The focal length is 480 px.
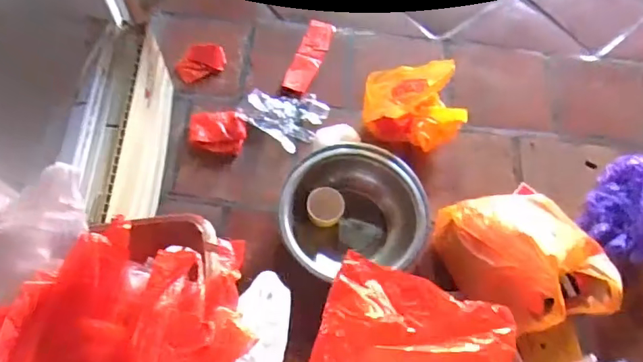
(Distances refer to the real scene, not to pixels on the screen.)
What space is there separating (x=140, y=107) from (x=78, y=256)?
51.4 cm

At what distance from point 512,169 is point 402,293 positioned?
42.47 inches

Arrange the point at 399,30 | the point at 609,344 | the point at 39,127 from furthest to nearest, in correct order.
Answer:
1. the point at 399,30
2. the point at 609,344
3. the point at 39,127

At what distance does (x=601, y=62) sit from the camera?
1501 mm

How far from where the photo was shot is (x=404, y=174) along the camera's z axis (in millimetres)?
1181

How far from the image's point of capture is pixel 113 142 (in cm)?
100.0

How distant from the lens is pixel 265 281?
2.720 ft

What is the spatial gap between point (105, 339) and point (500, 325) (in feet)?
1.733

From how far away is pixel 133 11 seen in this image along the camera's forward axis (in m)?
1.096

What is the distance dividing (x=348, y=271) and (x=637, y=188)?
3.895 feet

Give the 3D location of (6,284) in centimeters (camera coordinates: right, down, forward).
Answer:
(-43.7, 14.4, 67.1)

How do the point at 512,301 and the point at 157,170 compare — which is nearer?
the point at 512,301

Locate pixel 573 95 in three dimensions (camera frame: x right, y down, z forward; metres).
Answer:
(0.800, -0.271, 1.536)

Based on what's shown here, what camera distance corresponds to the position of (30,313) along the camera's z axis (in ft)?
2.071

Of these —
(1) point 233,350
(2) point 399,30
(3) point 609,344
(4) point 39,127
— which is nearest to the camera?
(1) point 233,350

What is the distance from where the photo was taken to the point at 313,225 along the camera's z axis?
46.76 inches

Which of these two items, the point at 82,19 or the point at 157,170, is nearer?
the point at 82,19

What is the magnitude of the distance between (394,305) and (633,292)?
113.9cm

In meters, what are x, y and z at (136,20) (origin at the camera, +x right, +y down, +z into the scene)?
(-0.425, -0.369, 1.115)

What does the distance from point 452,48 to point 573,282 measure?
2.569 feet

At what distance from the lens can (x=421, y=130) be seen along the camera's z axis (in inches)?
50.33

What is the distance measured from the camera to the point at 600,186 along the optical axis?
4.216 feet
